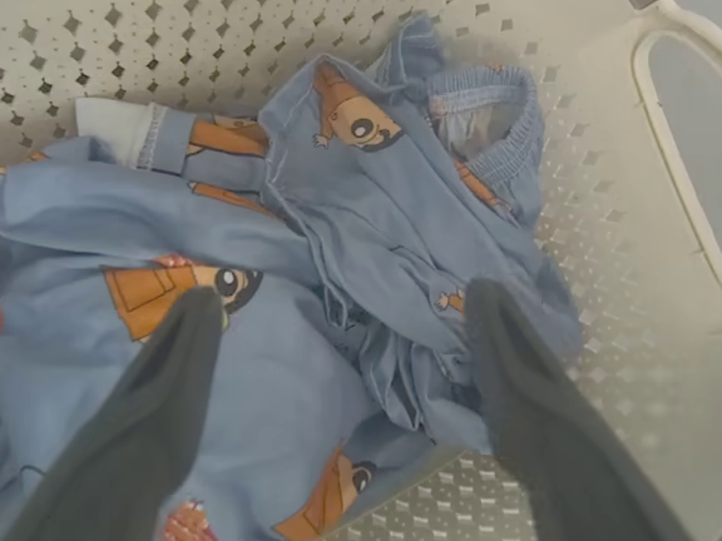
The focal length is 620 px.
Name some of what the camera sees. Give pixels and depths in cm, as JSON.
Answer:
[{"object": "clothes", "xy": [87, 231], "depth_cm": 18.5}]

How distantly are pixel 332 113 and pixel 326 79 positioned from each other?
13 millimetres

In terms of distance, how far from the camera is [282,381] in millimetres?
192

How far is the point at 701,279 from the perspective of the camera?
205mm

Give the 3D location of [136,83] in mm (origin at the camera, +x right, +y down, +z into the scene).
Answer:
(-78, -64, 207)

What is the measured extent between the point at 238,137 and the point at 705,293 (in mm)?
166

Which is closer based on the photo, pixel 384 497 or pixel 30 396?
pixel 30 396

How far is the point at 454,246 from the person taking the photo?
221mm

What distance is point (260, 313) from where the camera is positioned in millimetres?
190

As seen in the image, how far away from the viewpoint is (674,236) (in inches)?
8.21

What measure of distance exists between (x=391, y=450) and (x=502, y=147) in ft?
0.382

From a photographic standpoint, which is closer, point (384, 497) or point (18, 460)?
point (18, 460)

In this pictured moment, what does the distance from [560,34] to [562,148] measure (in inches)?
1.77

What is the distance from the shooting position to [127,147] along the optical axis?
0.678 feet

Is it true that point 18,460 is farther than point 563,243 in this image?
No

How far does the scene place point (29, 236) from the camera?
0.185 m

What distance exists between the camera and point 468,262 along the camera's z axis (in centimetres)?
22.2

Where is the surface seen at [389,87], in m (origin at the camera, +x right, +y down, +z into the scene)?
(0.010, -0.069, 0.227)
